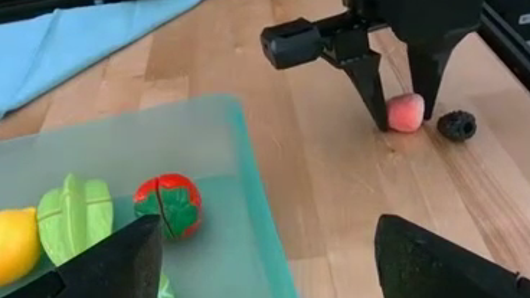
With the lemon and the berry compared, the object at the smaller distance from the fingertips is the lemon.
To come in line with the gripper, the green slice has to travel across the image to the right.
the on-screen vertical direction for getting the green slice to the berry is up
